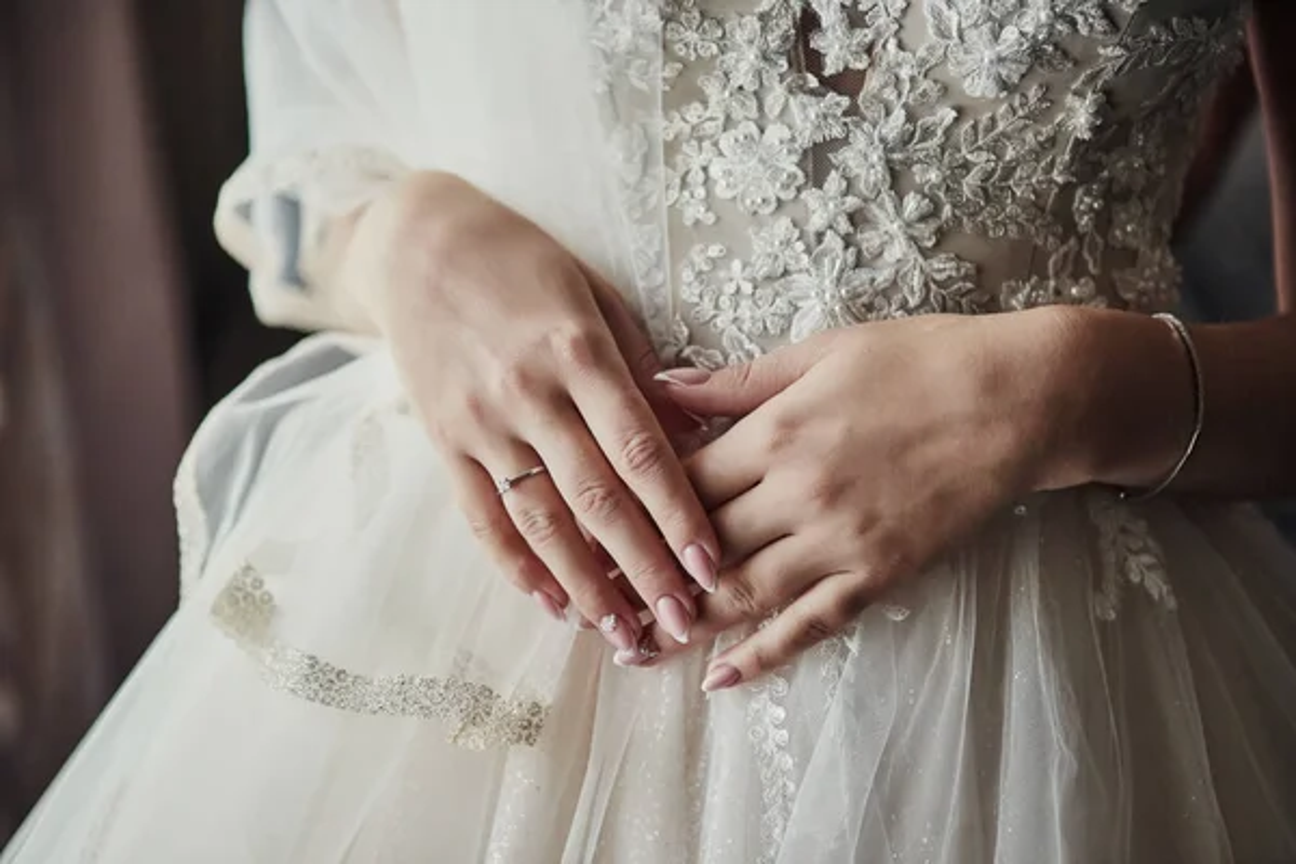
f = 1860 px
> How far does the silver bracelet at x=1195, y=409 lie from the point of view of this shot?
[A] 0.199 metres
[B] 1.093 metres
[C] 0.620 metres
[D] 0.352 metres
C
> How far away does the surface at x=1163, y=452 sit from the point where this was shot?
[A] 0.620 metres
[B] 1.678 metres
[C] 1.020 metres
A
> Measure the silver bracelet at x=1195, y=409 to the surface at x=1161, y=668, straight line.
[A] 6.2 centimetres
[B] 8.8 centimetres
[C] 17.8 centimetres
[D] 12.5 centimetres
B
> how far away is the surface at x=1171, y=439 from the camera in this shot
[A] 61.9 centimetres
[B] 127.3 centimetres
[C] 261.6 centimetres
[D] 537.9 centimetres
A
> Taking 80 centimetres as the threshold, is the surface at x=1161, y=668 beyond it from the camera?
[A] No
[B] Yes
A
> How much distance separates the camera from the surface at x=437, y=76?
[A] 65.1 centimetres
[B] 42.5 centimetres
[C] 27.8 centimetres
A
